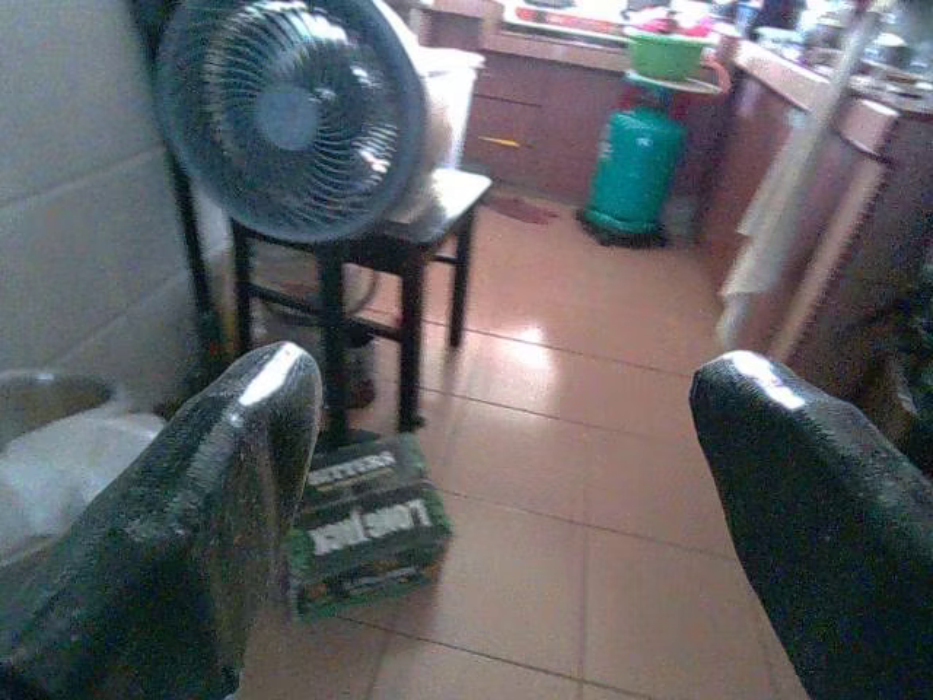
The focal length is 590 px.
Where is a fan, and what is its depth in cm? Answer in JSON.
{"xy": [293, 101], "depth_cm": 54.9}
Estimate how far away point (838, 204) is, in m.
1.068
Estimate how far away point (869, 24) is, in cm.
100.7
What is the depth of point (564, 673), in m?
0.820
